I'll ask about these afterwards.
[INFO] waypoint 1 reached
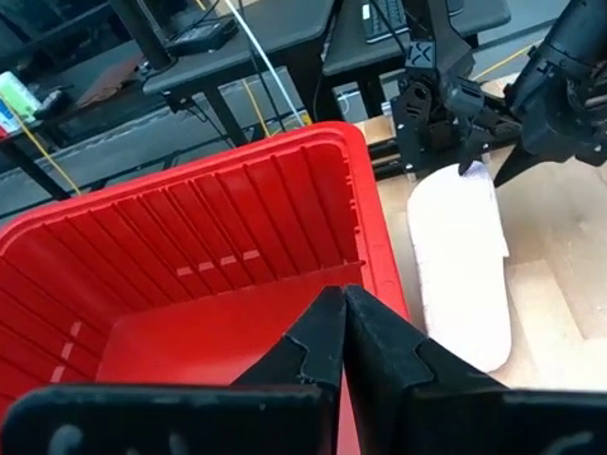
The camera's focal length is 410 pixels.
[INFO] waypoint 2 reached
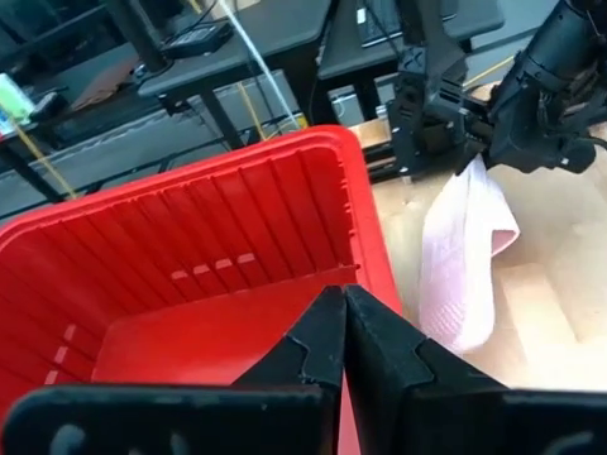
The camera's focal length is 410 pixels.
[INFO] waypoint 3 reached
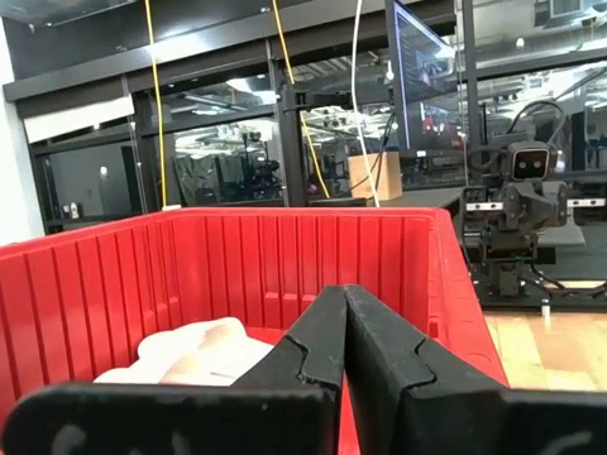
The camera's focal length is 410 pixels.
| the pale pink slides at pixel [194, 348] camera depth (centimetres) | 48.2 |
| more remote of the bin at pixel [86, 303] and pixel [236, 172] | pixel [236, 172] |
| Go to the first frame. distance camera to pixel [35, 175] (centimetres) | 273.4 |
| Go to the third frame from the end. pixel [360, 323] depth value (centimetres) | 8.1 |
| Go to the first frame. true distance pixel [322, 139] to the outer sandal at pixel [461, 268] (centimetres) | 19.6 |
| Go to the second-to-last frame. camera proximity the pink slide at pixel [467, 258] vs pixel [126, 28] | pink slide at pixel [467, 258] |
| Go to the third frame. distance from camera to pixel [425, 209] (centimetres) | 58.3 |
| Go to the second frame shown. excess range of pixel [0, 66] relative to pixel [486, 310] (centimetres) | 336.9 |
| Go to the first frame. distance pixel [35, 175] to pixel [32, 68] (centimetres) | 170.5 |
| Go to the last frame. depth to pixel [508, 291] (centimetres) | 70.7 |
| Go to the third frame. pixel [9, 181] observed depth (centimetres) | 472.8 |
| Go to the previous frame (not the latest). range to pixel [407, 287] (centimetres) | 49.9 |
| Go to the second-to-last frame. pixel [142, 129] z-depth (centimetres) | 373.7 |
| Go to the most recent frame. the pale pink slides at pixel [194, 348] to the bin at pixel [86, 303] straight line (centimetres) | 14.7 |
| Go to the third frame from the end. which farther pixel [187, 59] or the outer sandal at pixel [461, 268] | pixel [187, 59] |
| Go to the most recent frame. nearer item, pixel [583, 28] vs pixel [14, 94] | pixel [583, 28] |
